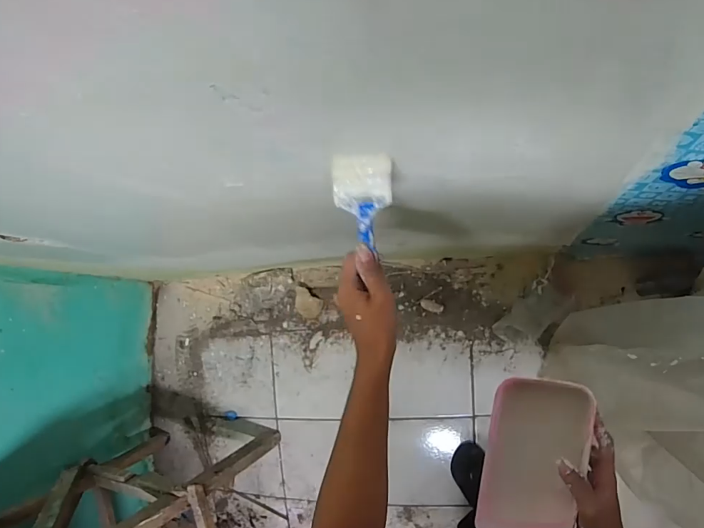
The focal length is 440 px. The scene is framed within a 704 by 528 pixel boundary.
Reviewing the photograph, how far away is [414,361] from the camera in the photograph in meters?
1.232

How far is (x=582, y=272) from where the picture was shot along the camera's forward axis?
3.594 ft

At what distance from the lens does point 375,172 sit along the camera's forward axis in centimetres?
46.5

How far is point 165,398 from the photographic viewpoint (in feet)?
4.803

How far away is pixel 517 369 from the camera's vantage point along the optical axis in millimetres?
1133

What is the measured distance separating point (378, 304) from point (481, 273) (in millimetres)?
776

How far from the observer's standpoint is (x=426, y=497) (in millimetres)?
1159

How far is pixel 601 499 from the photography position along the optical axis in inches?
13.40

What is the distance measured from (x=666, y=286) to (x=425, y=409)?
775mm

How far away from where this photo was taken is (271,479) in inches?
51.04

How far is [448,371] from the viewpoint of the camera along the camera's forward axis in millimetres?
1190

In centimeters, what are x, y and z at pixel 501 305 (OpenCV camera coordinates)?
(41.2, 10.9, 116.3)

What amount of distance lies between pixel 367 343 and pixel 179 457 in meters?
1.324

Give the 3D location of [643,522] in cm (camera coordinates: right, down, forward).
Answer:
(52.4, 45.7, 56.1)

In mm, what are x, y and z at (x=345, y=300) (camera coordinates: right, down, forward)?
(-8, 42, 512)
